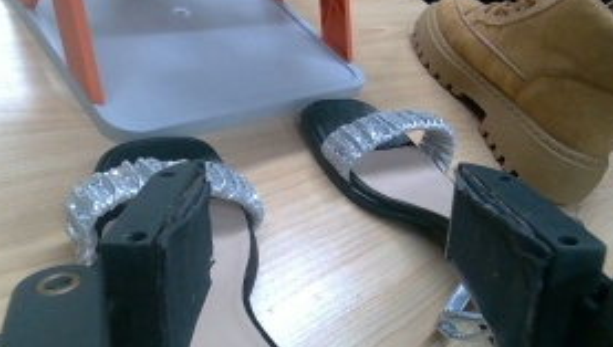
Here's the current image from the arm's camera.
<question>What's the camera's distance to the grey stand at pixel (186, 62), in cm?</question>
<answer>Somewhere near 36.4 centimetres.</answer>
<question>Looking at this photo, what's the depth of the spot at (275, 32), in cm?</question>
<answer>Depth: 44.8 centimetres.</answer>
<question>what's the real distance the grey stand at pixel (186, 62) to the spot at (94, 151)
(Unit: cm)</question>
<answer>About 11.3 centimetres.</answer>
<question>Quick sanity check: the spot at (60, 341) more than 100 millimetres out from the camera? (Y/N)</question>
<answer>N</answer>
